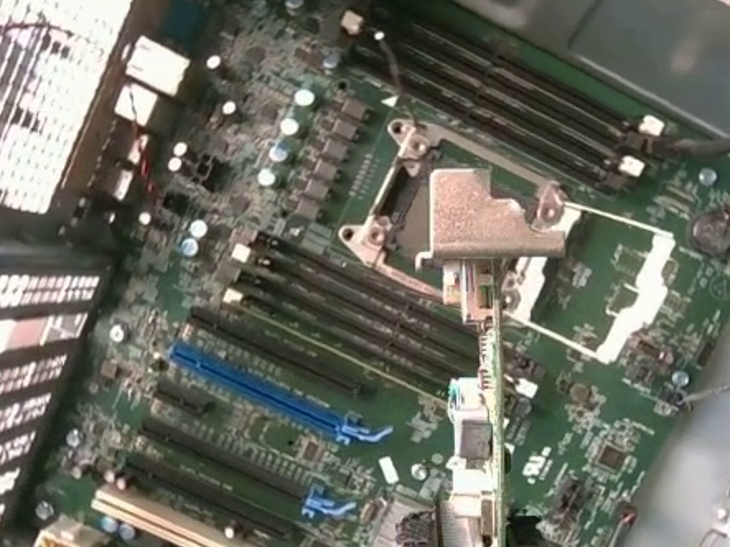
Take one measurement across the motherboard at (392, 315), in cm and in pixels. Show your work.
True size ≈ 28.7 cm
Opposite edges: (126, 231), (684, 408)
Apparent size = √((684 − 126)² + (408 − 231)²) = 585 px
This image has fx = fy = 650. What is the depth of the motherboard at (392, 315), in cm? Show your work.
Depth = focal length × true size ÷ apparent size = 650 × 28.7 ÷ 585 = 31.9 cm
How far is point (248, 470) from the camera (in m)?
0.326
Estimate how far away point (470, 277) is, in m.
0.135
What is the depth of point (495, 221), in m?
0.125
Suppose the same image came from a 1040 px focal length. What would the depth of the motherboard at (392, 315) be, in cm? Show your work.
Depth = focal length × true size ÷ apparent size = 1040 × 28.7 ÷ 585 = 51.0 cm
